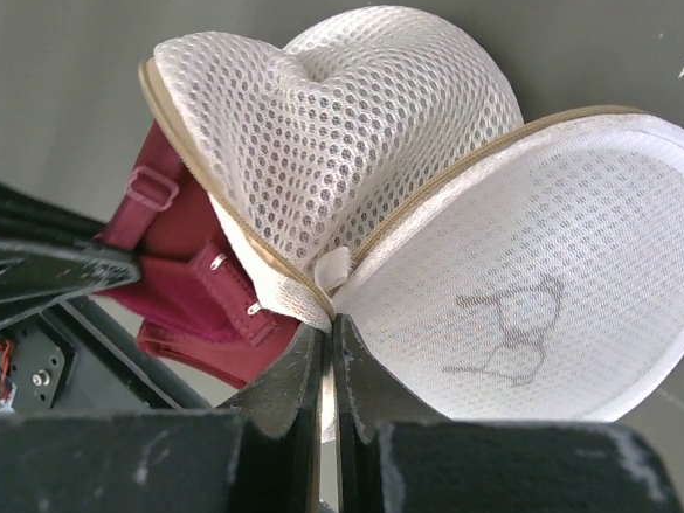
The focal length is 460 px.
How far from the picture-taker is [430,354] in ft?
0.549

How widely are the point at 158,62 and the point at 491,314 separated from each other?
0.138 metres

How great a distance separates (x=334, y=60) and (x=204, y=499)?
16.4cm

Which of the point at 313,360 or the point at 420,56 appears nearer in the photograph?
the point at 313,360

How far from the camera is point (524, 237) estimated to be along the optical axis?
0.157 metres

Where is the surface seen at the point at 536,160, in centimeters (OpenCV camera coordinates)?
(6.0, -3.0, 14.1)

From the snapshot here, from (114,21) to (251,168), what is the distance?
0.250 metres

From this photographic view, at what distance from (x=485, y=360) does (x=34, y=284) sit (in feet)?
0.549

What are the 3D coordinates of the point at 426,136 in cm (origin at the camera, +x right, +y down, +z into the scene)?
(2.9, -4.1, 15.6)

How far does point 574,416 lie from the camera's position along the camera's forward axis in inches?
7.21

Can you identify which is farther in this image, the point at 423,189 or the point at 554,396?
the point at 554,396

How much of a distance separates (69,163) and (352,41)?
0.265m

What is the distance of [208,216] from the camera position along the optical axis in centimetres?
16.0

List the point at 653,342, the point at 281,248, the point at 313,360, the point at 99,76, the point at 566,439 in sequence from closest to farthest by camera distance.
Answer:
the point at 566,439 → the point at 313,360 → the point at 281,248 → the point at 653,342 → the point at 99,76

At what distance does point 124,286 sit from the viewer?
18.2 centimetres

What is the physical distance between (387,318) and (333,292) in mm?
27

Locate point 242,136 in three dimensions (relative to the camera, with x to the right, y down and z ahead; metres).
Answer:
(-0.029, -0.036, 0.136)

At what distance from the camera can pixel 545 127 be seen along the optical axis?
13.8 centimetres

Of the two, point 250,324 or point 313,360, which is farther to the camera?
point 250,324

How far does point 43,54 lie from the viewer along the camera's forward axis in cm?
33.7

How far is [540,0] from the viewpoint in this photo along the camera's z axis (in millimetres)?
203

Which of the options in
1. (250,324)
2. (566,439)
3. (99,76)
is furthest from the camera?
(99,76)

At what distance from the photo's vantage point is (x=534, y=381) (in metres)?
0.178
